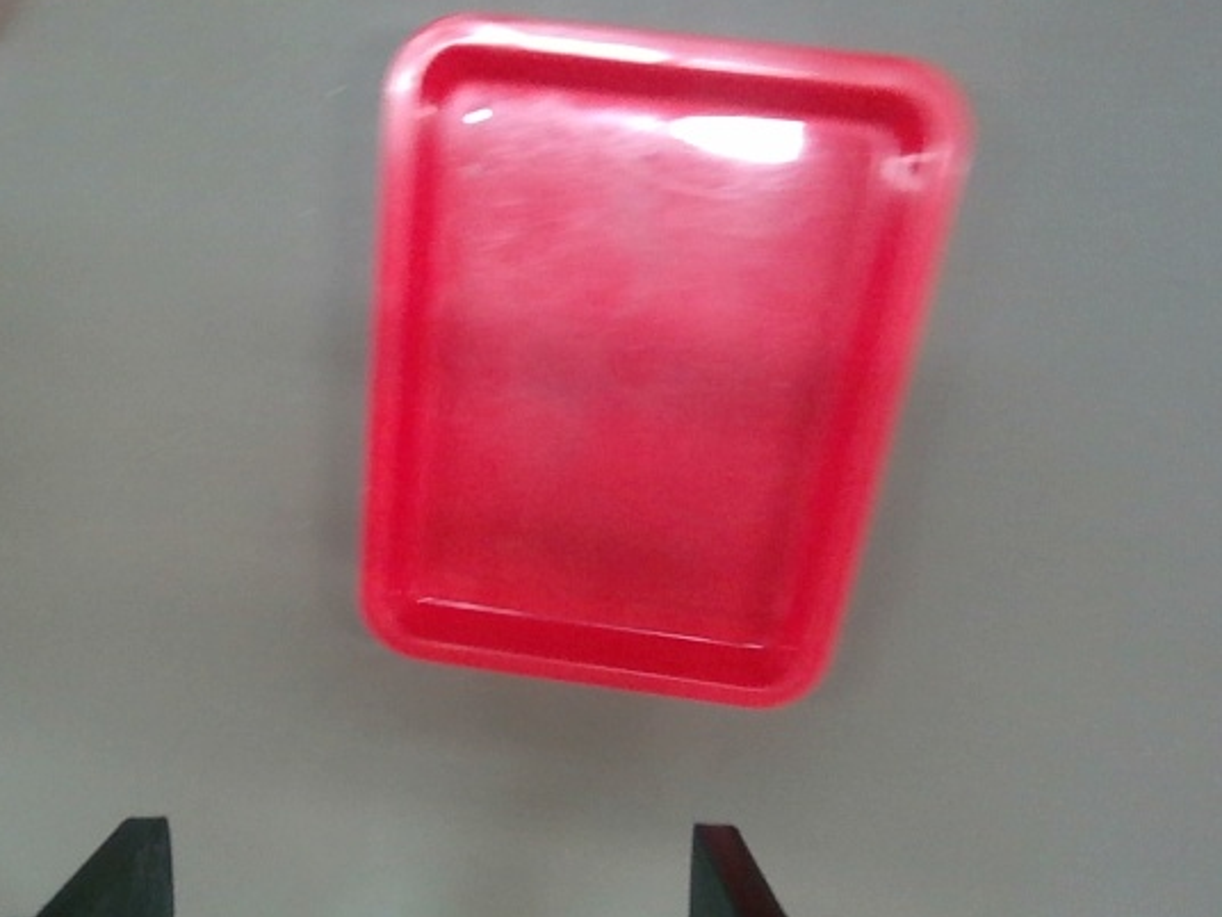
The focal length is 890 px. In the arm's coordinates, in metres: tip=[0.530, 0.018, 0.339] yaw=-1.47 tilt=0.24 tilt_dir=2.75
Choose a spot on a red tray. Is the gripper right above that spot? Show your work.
Red tray: pixel (662, 245)
Where the gripper would land: (544, 429)
Error right in the image ~ 0.059 m
Error up in the image ~ 0.097 m
Image right, in the arm's axes = (cos(yaw), sin(yaw)) = (cos(-1.47), sin(-1.47)) = (0.101, -0.995)
Image up, in the arm's axes = (-sin(yaw), cos(yaw)) = (0.995, 0.101)
Move = error right * image right + error up * image up = 0.059 * (0.101, -0.995) + 0.097 * (0.995, 0.101) = (0.102, -0.049) m
Target = tip + move = (0.530, 0.018) + (0.102, -0.049) = (0.632, -0.031) m
Distance to move = sqrt(0.102**2 + (-0.049)**2) = 0.113 m
Lined up (within 0.02 m)? 0.113 >= 0.02, so no
